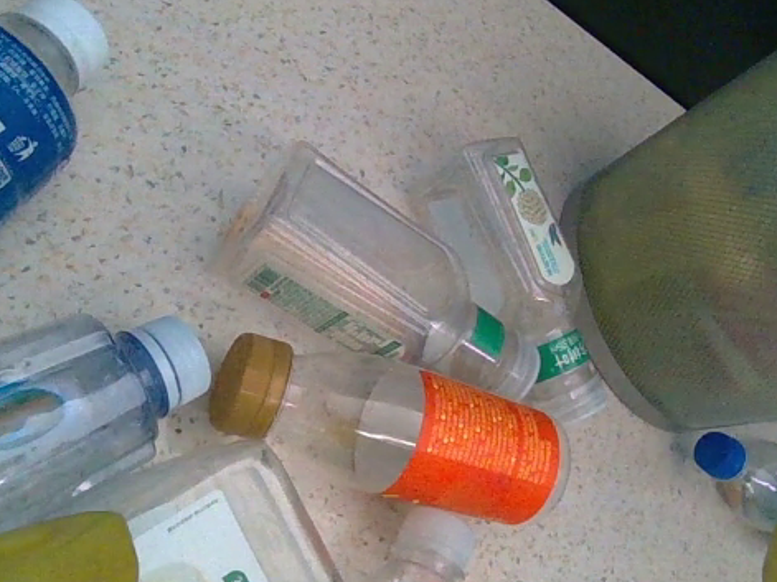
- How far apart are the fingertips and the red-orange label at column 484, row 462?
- Around 7.1 inches.
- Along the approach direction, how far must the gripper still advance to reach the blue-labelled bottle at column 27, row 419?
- Around 3.1 inches.
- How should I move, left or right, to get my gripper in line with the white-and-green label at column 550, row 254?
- Right.
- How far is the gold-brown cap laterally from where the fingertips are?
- Left: 2.9 inches.
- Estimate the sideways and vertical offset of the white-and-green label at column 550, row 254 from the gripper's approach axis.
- Right: 2.1 inches, down: 2.3 inches.
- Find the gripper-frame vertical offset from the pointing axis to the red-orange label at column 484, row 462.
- Down: 4.2 inches.
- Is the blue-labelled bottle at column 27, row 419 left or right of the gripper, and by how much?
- Left: 4.8 inches.
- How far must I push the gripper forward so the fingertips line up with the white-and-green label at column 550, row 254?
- Around 10.1 inches.
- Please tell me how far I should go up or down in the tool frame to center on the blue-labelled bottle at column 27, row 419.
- Down: 1.5 inches.
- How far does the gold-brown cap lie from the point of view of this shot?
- Around 9.3 inches.
